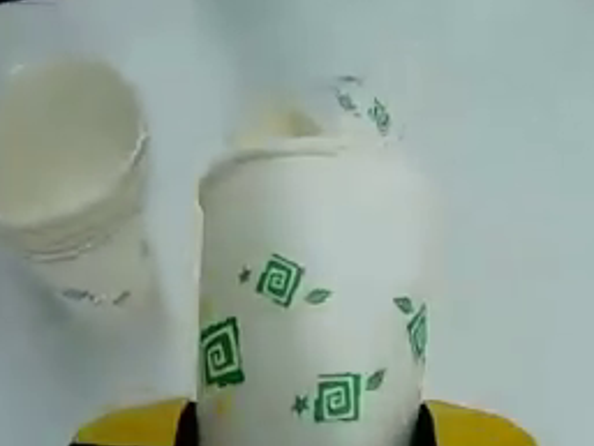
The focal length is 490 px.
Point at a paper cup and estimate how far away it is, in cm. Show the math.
Location: (317, 225)
Edge pixels: (199, 330), (426, 330)
Span in the image = 426 − 199 = 227 px
Physical span ≈ 5.0 cm
Depth = focal length × physical span ÷ span in the image = 490 × 5.0 ÷ 227 = 10.8 cm
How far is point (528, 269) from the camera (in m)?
0.28
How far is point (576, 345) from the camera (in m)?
0.25
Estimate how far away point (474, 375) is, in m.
0.23
